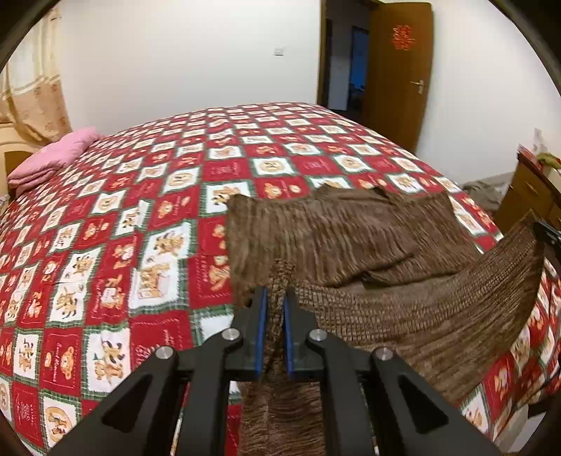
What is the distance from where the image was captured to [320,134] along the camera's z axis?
62.6cm

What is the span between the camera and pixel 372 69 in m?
1.854

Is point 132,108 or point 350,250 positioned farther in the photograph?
point 132,108

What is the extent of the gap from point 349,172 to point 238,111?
2.566 feet

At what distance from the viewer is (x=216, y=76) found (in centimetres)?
151.8

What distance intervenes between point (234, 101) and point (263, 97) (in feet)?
0.946

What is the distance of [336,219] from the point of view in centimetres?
28.7

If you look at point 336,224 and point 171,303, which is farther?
point 336,224

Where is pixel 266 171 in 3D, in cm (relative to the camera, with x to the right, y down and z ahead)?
(-1.5, -13.5, 41.5)

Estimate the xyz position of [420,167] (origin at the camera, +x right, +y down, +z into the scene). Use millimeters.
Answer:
(430, -211, 498)

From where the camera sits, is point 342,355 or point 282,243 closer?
point 342,355

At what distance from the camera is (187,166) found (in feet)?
1.455

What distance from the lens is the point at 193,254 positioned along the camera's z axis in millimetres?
258

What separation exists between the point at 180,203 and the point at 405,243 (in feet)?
1.172

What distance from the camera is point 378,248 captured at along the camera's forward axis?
0.816 ft

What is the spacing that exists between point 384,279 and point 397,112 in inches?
99.99

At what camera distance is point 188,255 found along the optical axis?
25.7cm

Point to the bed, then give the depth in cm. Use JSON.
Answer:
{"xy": [147, 225], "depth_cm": 31.1}
